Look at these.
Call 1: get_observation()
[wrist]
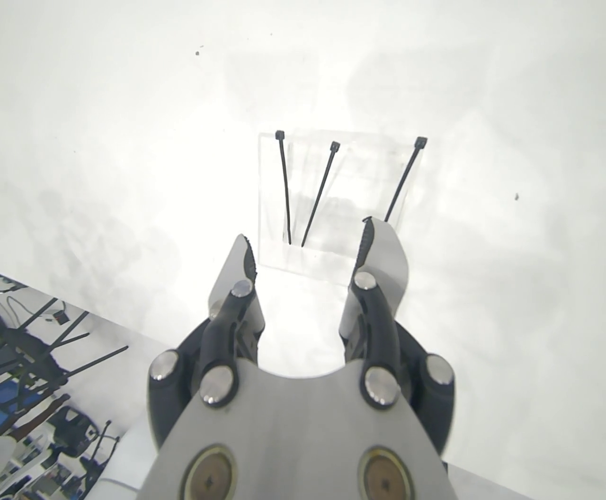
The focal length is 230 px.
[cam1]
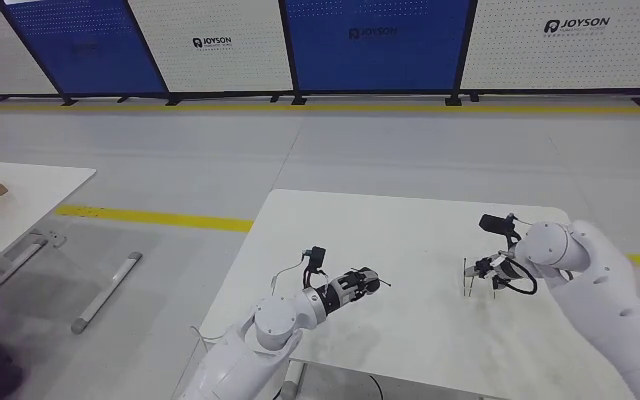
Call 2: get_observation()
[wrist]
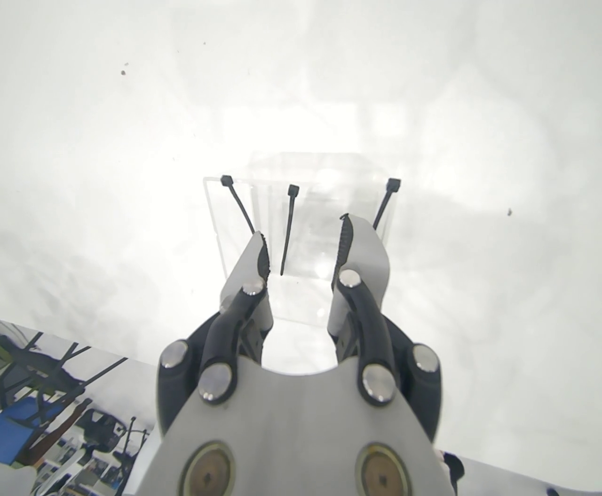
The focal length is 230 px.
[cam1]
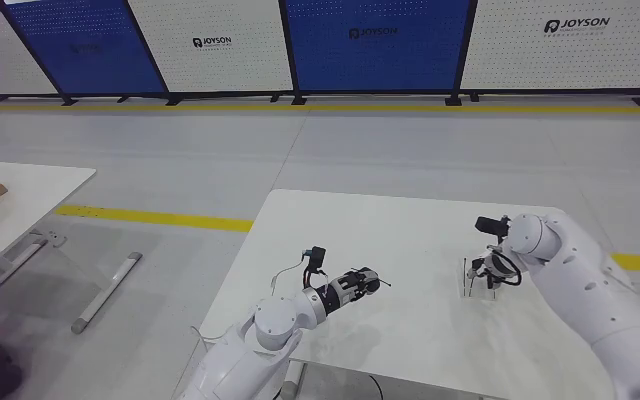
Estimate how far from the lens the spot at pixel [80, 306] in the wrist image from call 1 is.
366 millimeters.
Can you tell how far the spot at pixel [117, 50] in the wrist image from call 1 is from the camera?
It's roughly 174 millimeters from the lens.
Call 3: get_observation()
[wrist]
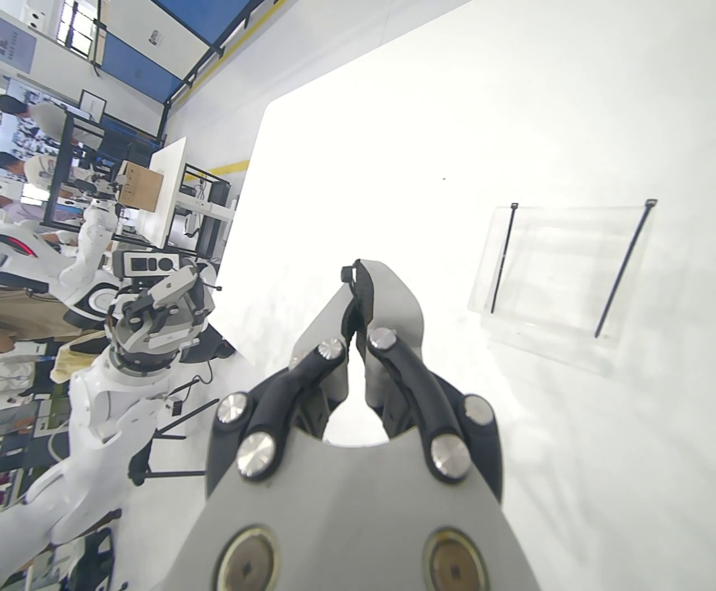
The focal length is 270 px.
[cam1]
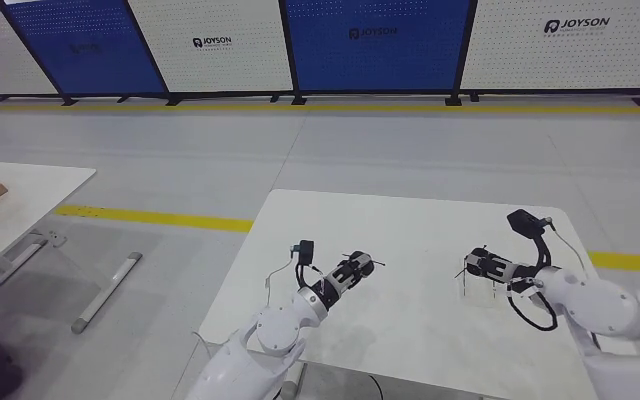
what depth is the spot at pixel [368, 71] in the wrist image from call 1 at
Around 133 millimeters.
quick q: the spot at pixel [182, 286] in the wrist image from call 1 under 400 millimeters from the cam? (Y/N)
Y
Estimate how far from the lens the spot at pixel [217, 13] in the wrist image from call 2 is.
About 104 millimeters from the camera.
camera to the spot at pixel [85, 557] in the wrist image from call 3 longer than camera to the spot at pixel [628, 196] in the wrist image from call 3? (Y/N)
Y
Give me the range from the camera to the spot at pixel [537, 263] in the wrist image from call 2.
Approximately 129 millimeters.
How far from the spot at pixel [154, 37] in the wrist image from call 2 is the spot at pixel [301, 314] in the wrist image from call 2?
I'd say 215 millimeters.
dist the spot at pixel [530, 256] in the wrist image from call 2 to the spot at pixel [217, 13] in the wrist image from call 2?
They're about 219 millimeters apart.
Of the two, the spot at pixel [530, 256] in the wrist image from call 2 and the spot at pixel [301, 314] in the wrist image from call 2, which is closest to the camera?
The spot at pixel [530, 256] in the wrist image from call 2 sits closer.
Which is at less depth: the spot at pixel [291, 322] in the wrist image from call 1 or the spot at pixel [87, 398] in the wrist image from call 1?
The spot at pixel [291, 322] in the wrist image from call 1 is closer to the camera.
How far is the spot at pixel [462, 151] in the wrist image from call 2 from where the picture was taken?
The spot at pixel [462, 151] in the wrist image from call 2 sits about 111 millimeters away.
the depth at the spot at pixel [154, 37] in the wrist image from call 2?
Close to 115 millimeters.
